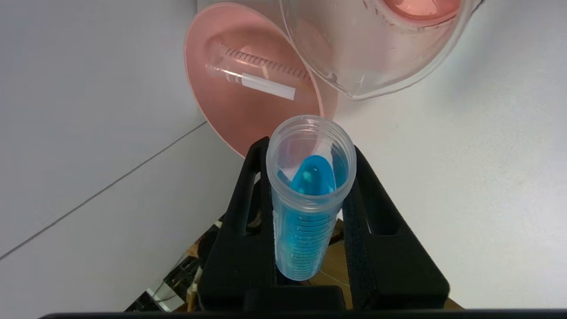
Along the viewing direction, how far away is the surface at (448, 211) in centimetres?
27.8

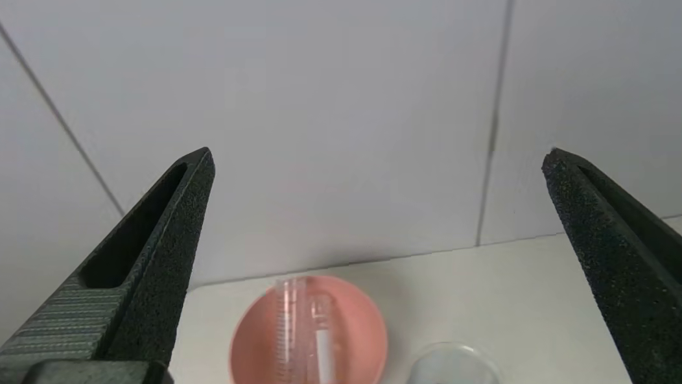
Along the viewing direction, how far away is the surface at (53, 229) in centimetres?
45.6

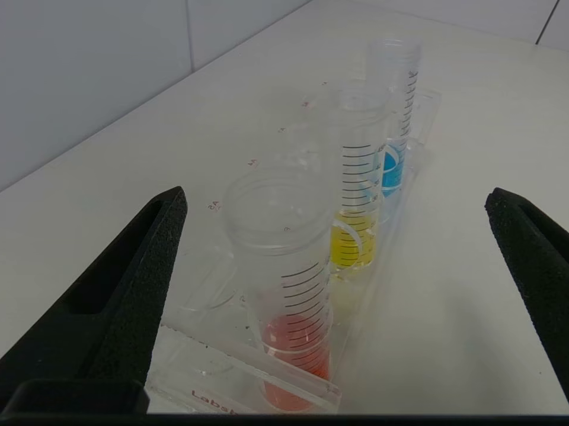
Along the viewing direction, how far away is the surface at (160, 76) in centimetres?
39.0

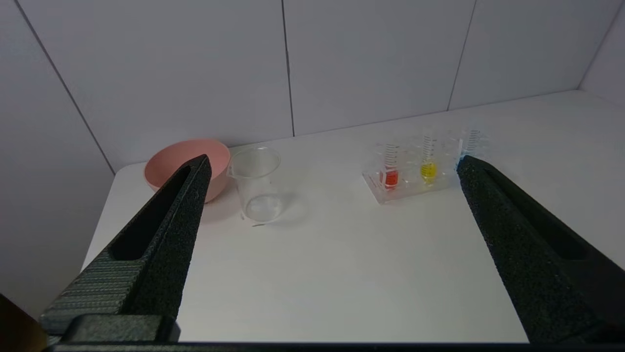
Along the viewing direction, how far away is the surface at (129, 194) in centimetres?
58.8

